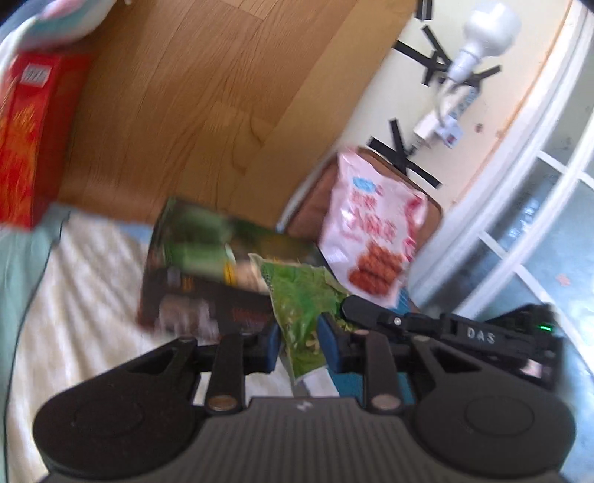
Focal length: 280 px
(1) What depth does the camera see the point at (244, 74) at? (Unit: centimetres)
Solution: 28.0
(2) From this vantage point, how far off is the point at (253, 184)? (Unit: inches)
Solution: 15.9
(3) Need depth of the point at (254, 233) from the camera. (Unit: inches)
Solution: 12.6
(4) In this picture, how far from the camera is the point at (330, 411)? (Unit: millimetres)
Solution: 53
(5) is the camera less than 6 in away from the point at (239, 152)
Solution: nope
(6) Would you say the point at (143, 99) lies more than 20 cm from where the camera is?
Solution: yep
